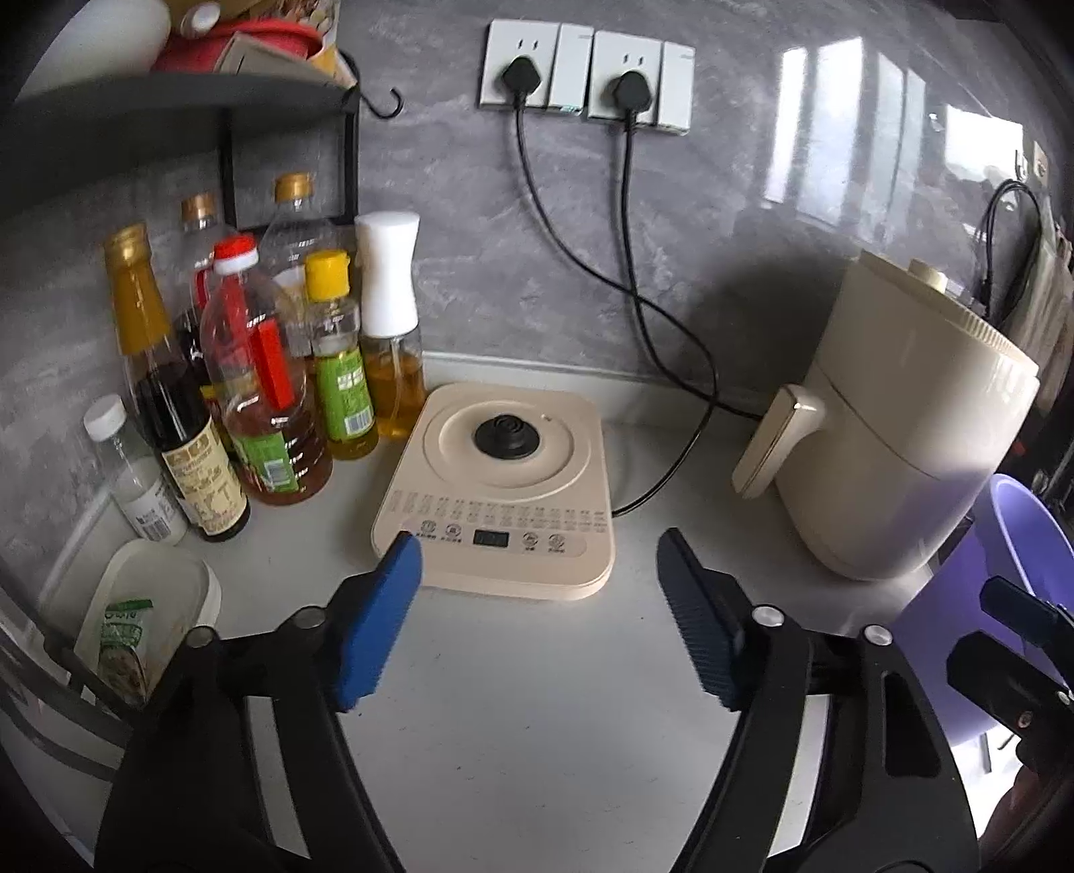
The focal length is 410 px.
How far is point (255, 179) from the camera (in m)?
0.287
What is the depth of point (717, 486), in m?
0.375
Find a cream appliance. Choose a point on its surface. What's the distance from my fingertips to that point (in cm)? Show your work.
Where the fingertips would meet: at (535, 539), depth ≈ 13.1 cm
Cream appliance: at (501, 474), depth ≈ 32.7 cm
Forward = object depth - fingertip depth = 32.7 - 13.1 = 19.6 cm
Right of the fingertips ≈ -2.7 cm
Down from the fingertips ≈ -0.1 cm
Total distance = √(forward² + right² + down²) = √(19.6² + (-2.7)² + (-0.1)²) = 19.8 cm
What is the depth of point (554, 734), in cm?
19.4
